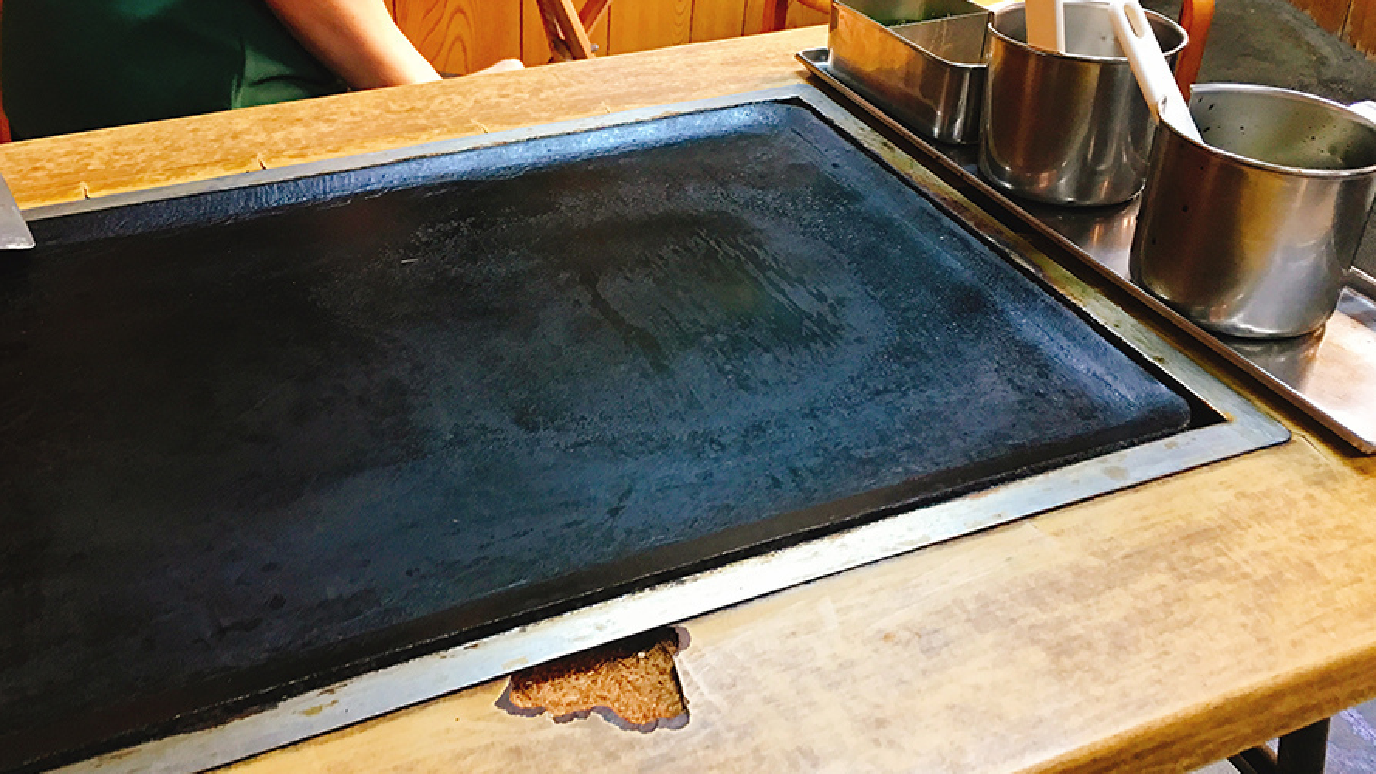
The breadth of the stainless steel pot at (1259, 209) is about 0.127 metres.
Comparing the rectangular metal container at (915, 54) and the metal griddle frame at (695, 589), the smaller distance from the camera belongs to the metal griddle frame.
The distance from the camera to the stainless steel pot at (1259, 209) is 0.836 metres.
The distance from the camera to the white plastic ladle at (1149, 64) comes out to 0.902 metres.
